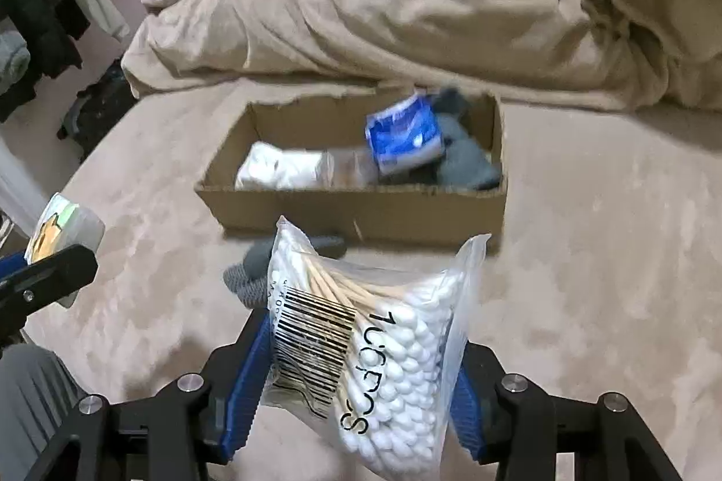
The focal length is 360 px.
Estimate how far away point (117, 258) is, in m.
0.357
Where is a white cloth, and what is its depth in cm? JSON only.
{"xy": [106, 21], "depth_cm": 112.8}
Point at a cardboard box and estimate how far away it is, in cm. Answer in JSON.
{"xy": [429, 215], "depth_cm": 24.7}
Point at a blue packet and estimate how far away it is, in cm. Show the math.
Location: (403, 134)
Edge pixels: (370, 150), (436, 122)
Apparent size = √((436 - 370)² + (150 - 122)²) = 72 px
Real size ≈ 5.7 cm
Distance from the camera = focal length · real size / apparent size = 360 · 5.7 / 72 = 28.5 cm
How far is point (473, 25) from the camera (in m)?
0.335
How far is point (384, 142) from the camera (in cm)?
27.9
